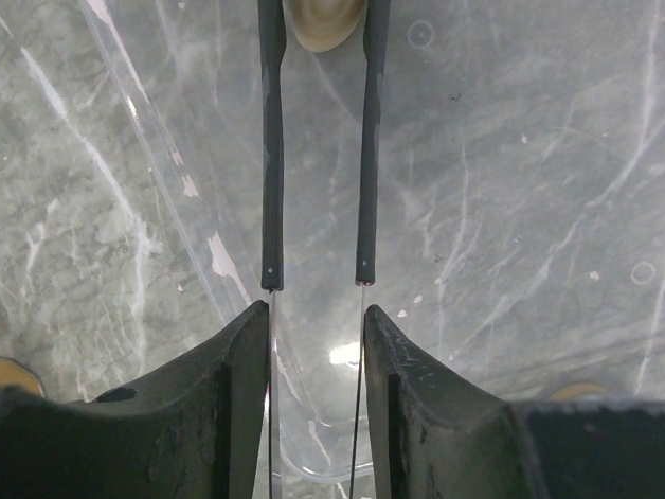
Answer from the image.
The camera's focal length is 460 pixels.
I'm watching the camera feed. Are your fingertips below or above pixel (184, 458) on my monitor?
Above.
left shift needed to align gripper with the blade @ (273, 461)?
Yes.
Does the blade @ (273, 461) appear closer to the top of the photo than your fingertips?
No.
